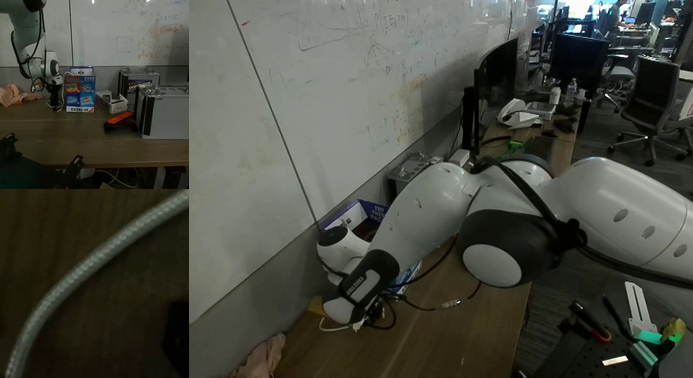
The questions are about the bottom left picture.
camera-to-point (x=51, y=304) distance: 160 mm
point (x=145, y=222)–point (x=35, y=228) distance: 37 mm
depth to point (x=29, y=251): 154 mm
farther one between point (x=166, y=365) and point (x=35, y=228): point (x=166, y=365)
